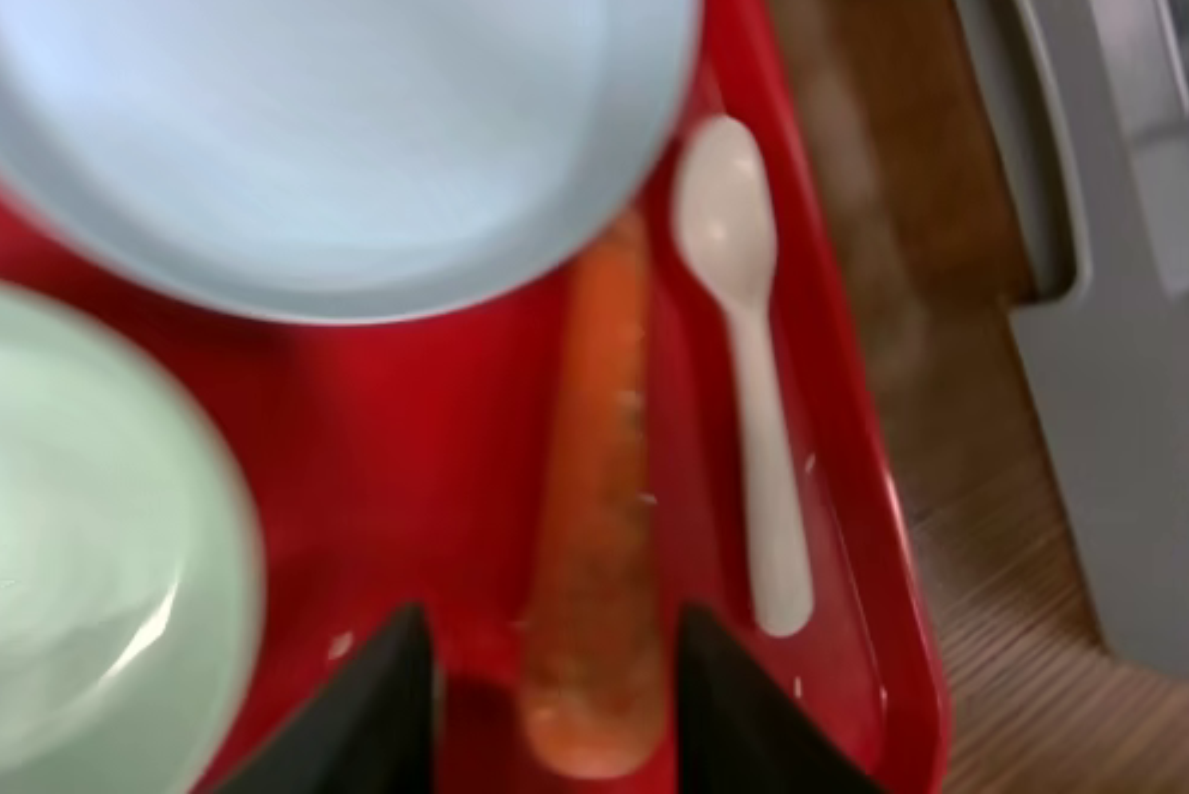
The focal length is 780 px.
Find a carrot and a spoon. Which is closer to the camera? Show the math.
Carrot: at (593, 651), depth ≈ 19.3 cm
Spoon: at (720, 221), depth ≈ 23.3 cm
Comparison: 19.3 < 23.3
Answer: carrot
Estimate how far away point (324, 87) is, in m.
0.193
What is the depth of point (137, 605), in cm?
18.3
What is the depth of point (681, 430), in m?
0.237
